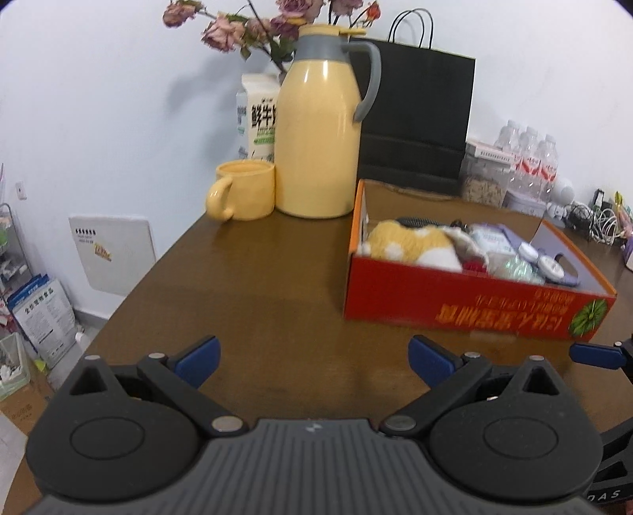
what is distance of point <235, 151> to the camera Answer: approximately 0.675 metres
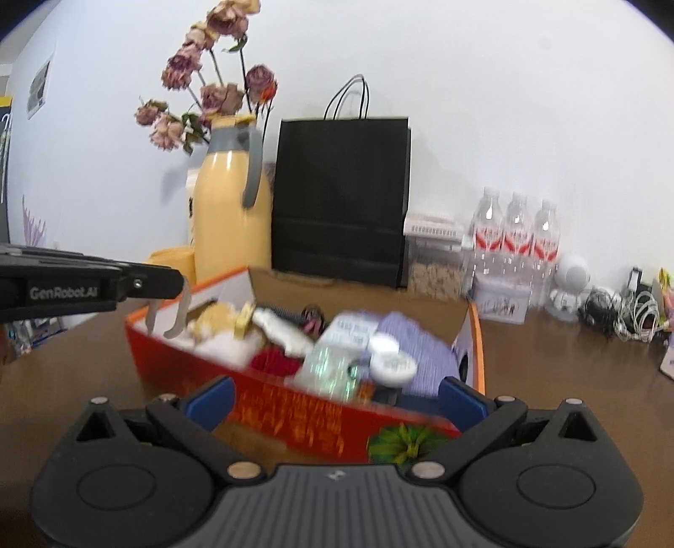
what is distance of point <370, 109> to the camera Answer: approximately 0.567 metres
